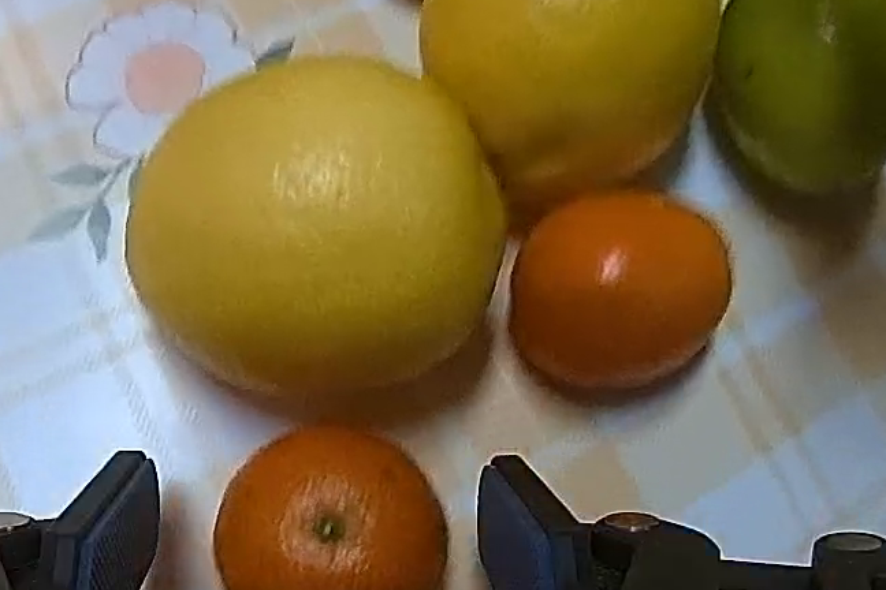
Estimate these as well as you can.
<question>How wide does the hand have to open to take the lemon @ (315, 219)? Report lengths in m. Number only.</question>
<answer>0.060</answer>
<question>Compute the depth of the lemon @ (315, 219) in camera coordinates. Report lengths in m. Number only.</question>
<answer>0.154</answer>
